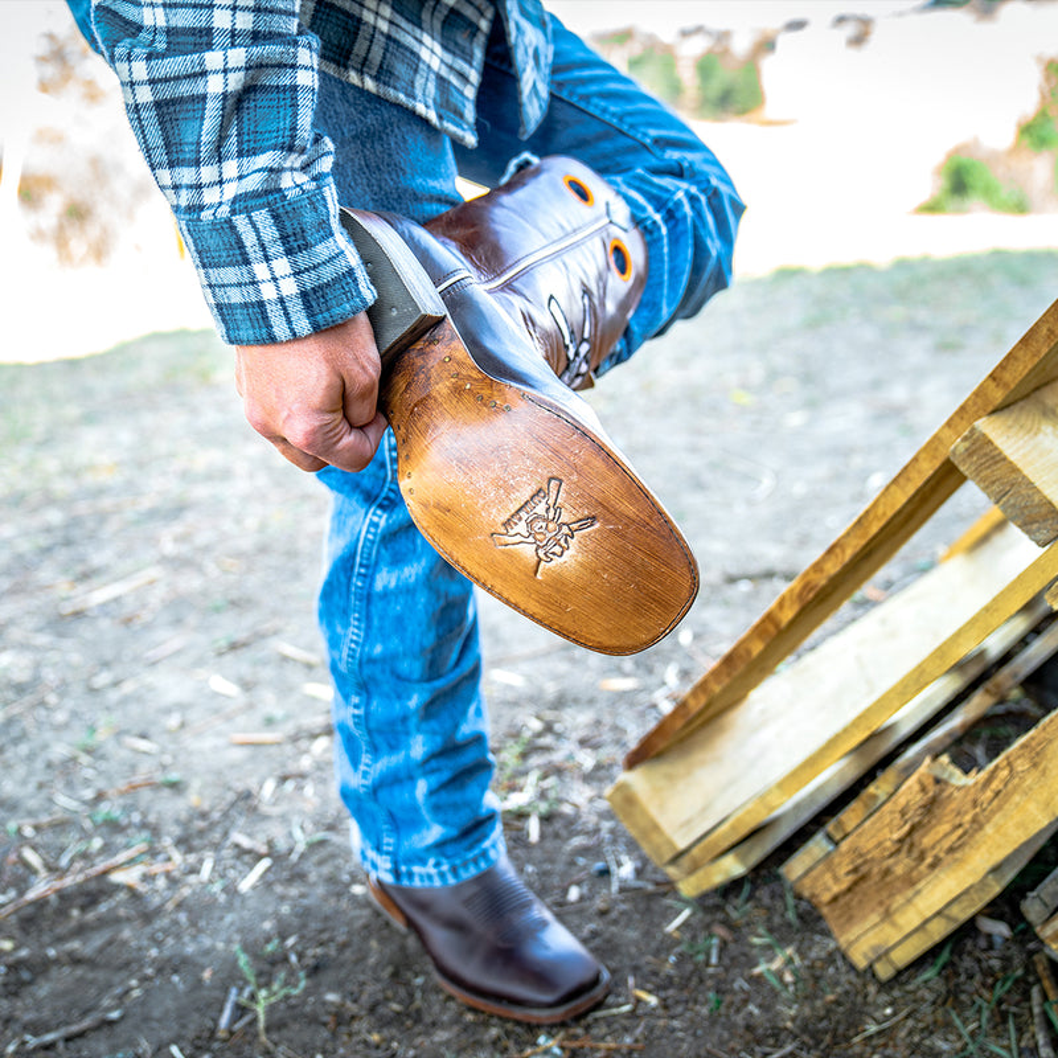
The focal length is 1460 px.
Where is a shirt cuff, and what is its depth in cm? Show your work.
Pixel: (278, 267)
Opposite edges: (196, 265), (365, 273)
Apparent span = sqrt((365 - 196)^2 + (273 - 265)^2) = 169 px
True span: about 10.5 cm
Distance from the camera = focal length * true span / apparent span = 1460 * 10.5 / 169 = 90.7 cm
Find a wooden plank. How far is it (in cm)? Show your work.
Pixel: (861, 758)
Opposite edges: (687, 895), (1046, 607)
Apparent span = sqrt((1046 - 687)^2 + (895 - 607)^2) = 460 px
True span: about 38.1 cm
Distance from the camera = focal length * true span / apparent span = 1460 * 38.1 / 460 = 120.9 cm
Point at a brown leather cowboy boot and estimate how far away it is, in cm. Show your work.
Pixel: (519, 409)
Opposite edges: (467, 203), (590, 647)
Apparent span = sqrt((590 - 467)^2 + (647 - 203)^2) = 461 px
True span: about 28.8 cm
Distance from the camera = focal length * true span / apparent span = 1460 * 28.8 / 461 = 91.2 cm
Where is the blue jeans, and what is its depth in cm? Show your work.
Pixel: (370, 523)
Opposite edges: (370, 866), (575, 40)
Apparent span = sqrt((575 - 370)^2 + (866 - 40)^2) = 851 px
True span: about 67.1 cm
Distance from the camera = focal length * true span / apparent span = 1460 * 67.1 / 851 = 115.1 cm
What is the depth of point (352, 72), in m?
0.98
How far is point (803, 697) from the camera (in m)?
1.27
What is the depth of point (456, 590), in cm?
110.9
